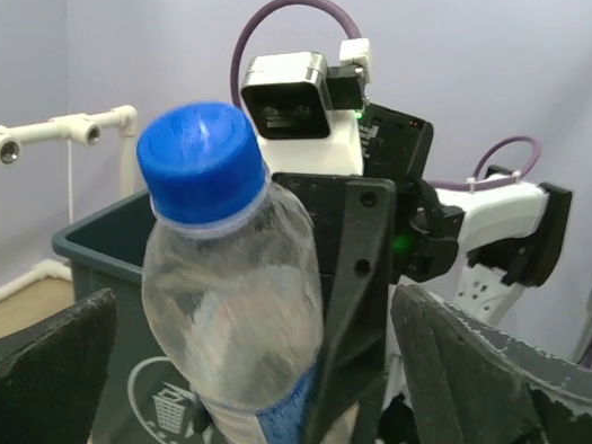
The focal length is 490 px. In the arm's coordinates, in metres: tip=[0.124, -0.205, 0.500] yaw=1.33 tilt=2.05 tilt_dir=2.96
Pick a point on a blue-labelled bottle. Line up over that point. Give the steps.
Blue-labelled bottle: at (230, 265)
Going straight down, the gripper lands at: (254, 367)
Gap right in the picture ~ -0.011 m
Gap up in the picture ~ 0.006 m
Picture right, in the arm's axes = (cos(yaw), sin(yaw)) = (cos(1.33), sin(1.33)) = (0.238, 0.971)
Picture up, in the arm's axes = (-sin(yaw), cos(yaw)) = (-0.971, 0.238)
Move = gap right * picture right + gap up * picture up = -0.011 * (0.238, 0.971) + 0.006 * (-0.971, 0.238) = (-0.008, -0.009) m
Target = tip + move = (0.124, -0.205) + (-0.008, -0.009) = (0.116, -0.214) m
Length of the move = sqrt((-0.008)**2 + (-0.009)**2) = 0.012 m
Lined up to begin with (within 0.02 m)? 0.012 < 0.02, so yes
